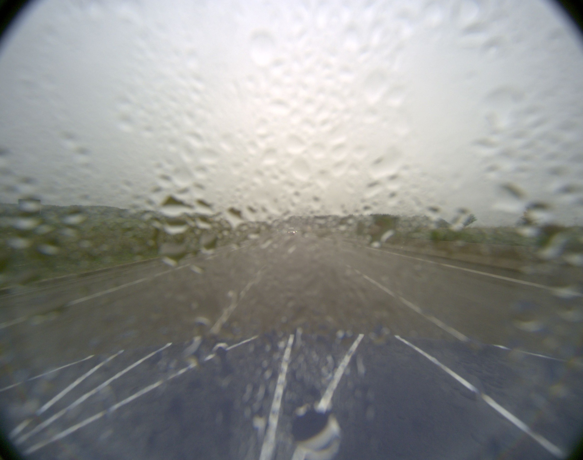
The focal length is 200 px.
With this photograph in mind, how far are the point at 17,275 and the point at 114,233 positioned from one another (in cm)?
716

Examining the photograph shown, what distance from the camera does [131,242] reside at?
15296 mm

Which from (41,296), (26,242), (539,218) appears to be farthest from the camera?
(539,218)

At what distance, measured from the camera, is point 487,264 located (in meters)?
7.52

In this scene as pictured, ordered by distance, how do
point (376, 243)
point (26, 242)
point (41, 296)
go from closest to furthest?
point (41, 296), point (26, 242), point (376, 243)

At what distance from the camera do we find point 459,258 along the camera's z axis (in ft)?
28.9

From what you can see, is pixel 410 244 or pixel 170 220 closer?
pixel 410 244

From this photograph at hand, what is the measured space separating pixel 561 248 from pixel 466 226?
40900 mm

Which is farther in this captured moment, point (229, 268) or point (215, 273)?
point (229, 268)

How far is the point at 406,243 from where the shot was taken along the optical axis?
13.1 m

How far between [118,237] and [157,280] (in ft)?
35.2

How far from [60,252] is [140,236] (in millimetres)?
6383

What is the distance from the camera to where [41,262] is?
9369 millimetres

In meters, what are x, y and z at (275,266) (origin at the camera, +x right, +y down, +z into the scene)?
(-0.80, 1.58, 9.58)

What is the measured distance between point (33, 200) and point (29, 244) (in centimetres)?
2378

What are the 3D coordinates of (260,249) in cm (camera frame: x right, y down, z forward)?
(-288, 154, 1832)

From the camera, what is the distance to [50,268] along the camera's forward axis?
9.58 metres

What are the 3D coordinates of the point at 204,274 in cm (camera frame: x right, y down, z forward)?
(-351, 169, 814)

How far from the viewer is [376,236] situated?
1850cm

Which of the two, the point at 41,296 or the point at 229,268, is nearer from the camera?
the point at 41,296

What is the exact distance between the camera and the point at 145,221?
70.7 feet

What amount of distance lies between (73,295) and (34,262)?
6.21 m

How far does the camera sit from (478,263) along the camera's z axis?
787 cm
